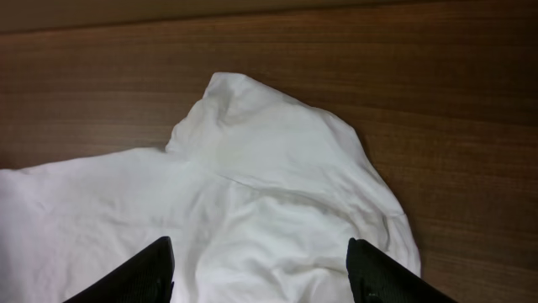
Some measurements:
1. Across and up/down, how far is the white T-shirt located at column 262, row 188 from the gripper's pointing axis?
left by 0.5 cm / down by 7.7 cm
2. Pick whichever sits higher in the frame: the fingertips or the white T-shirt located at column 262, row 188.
the white T-shirt located at column 262, row 188
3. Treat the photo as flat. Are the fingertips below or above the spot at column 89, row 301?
above
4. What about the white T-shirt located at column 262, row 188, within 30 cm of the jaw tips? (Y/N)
Y
